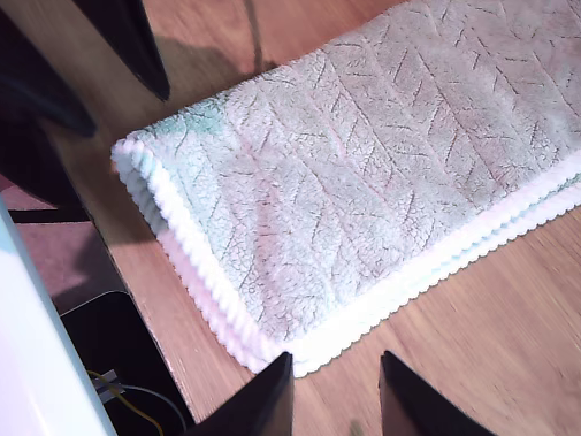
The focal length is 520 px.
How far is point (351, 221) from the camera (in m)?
0.249
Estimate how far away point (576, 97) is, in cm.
28.8
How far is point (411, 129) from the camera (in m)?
0.270
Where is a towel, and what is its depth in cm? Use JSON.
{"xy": [314, 193], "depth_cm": 25.4}
